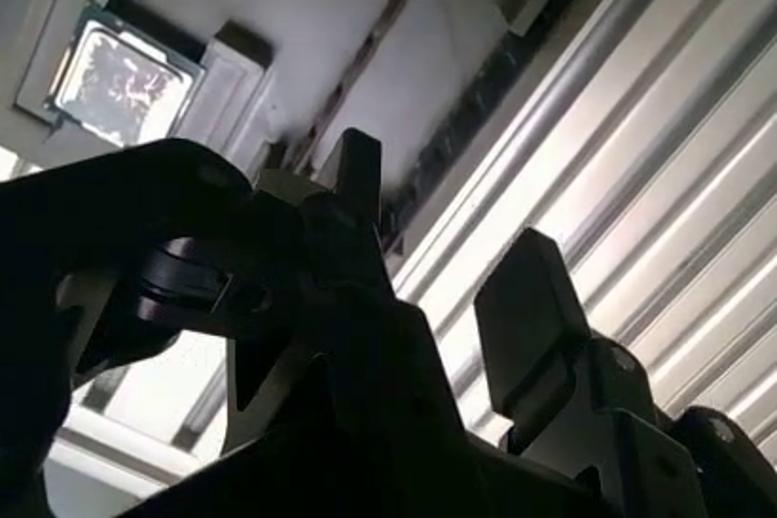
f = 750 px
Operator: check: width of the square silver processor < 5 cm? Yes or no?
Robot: yes
